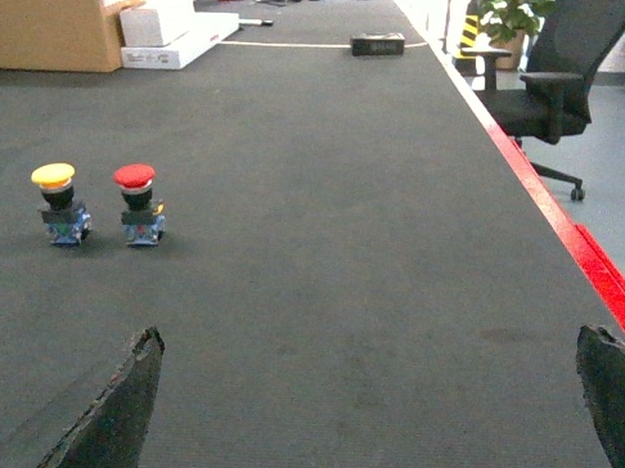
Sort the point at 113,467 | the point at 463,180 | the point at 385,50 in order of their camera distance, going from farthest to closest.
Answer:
the point at 385,50, the point at 463,180, the point at 113,467

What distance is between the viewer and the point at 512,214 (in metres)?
0.62

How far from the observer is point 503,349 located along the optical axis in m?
0.41

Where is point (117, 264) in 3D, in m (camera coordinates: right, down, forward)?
(-0.192, 0.030, 0.512)

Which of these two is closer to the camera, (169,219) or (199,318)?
(199,318)

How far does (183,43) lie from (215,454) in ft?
3.63

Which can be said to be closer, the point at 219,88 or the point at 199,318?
the point at 199,318

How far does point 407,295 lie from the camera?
474 millimetres

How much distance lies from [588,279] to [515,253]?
0.239 ft

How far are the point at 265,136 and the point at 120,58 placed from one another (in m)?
0.56

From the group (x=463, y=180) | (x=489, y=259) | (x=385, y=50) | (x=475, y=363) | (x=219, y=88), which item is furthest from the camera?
(x=385, y=50)

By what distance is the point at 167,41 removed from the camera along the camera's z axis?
3.898 ft

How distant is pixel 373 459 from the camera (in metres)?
0.33

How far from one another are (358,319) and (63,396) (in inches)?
14.87

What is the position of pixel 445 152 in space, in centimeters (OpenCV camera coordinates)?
(20.2, -12.3, 78.1)

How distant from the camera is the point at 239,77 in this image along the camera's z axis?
44.86 inches

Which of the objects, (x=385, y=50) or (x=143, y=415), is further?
(x=385, y=50)

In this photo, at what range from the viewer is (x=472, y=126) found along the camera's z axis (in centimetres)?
87.9

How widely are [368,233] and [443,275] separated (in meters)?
0.10

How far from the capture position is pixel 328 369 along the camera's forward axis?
39.4cm

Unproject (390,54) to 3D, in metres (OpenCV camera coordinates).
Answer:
(0.201, -0.464, 1.333)

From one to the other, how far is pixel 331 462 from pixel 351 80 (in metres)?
0.93

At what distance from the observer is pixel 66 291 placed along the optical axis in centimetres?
47.7
